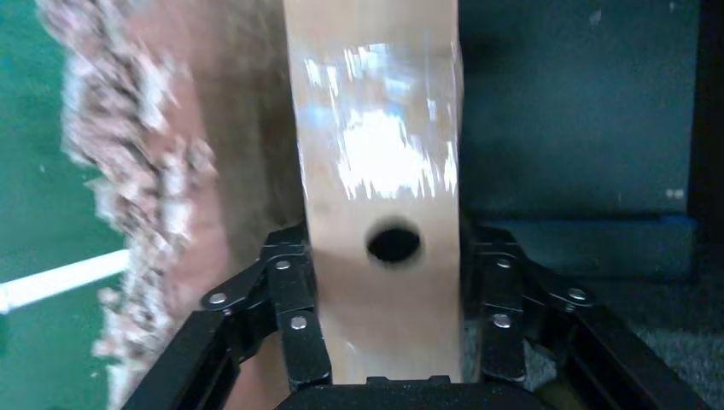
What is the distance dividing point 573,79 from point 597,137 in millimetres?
39

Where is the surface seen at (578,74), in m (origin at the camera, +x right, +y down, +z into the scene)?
(0.132, -0.083, 0.226)

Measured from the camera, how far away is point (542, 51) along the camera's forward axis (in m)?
0.23

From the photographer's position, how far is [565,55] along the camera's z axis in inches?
8.87

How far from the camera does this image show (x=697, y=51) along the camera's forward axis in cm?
20.7

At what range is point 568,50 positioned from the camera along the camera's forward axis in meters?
0.22

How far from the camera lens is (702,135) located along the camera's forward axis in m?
0.21

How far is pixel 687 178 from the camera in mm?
221

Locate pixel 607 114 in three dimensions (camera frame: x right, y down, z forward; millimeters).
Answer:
(150, -59, 226)

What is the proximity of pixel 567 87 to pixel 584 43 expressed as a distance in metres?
0.03

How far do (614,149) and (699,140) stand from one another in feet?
0.14

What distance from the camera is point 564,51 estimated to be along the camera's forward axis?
0.737 ft

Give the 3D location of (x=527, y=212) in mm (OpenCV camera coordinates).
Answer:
(111, 2, 250)

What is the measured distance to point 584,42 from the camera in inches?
8.69

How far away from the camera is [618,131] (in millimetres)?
226

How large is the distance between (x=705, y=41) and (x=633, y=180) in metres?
0.08

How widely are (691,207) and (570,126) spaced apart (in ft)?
0.28
